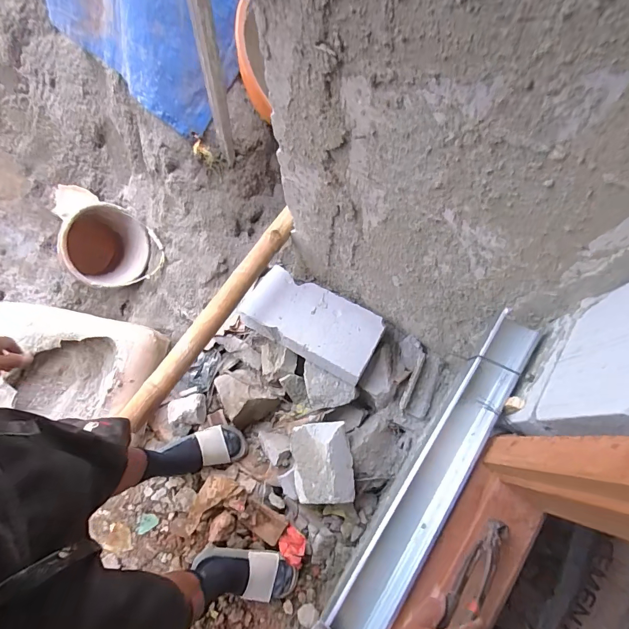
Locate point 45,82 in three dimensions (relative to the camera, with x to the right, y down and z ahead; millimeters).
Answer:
(-1027, -885, 1428)

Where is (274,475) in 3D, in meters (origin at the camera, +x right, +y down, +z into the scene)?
(-0.111, 0.453, 1.050)

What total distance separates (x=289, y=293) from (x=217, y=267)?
0.284 m

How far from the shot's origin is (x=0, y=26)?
4.573ft

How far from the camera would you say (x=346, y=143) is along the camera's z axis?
593mm

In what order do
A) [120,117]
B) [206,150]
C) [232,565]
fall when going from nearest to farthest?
[232,565], [206,150], [120,117]

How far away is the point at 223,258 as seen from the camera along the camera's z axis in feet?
4.028

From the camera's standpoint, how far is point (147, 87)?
1028mm

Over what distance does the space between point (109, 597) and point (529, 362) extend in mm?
722

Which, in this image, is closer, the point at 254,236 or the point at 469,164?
the point at 469,164

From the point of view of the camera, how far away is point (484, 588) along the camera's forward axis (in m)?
0.465

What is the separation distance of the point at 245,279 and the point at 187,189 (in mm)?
405

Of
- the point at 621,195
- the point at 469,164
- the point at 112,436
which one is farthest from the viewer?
the point at 112,436

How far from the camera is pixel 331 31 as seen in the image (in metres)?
0.455

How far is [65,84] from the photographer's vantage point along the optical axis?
4.569 feet

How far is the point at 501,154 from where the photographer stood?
17.67 inches

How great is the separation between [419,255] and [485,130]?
12.71 inches

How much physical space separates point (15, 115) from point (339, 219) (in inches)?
64.30

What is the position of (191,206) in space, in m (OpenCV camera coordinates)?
(-0.384, -0.337, 1.168)

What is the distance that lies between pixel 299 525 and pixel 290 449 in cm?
19.8

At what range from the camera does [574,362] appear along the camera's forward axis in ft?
1.584

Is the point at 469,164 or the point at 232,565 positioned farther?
the point at 232,565

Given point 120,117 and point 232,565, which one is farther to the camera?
point 120,117
